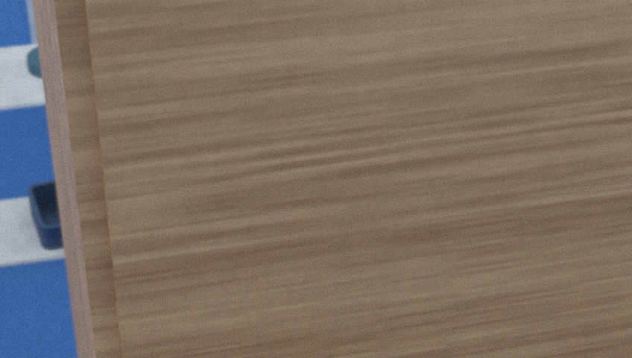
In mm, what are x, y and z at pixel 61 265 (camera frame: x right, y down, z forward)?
(-387, 131, 2094)

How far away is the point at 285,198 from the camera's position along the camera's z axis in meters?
0.238

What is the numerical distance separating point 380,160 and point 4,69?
1.837 m

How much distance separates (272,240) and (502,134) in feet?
0.146

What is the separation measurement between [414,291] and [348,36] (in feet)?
0.193

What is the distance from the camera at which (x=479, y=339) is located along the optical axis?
0.270 m

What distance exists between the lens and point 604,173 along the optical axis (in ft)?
0.828

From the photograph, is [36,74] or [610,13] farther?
[36,74]

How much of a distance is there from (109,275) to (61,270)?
187.7 cm

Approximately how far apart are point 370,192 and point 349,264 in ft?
0.053

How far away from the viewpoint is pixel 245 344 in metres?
0.256

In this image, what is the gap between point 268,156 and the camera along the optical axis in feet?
0.761

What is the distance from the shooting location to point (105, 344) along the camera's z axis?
252 millimetres

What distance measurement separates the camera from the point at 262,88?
0.224m

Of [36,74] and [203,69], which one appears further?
[36,74]

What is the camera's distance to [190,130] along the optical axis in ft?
0.738

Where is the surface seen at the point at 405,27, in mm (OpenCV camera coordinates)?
(14, -25, 223)

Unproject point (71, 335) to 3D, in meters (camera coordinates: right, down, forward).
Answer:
(-0.350, 0.223, 1.967)

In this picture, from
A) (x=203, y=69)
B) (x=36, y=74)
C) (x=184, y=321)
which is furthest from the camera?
(x=36, y=74)

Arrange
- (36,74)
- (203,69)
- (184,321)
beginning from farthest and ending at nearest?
1. (36,74)
2. (184,321)
3. (203,69)

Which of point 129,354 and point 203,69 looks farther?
point 129,354

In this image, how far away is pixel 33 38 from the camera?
100.58 inches
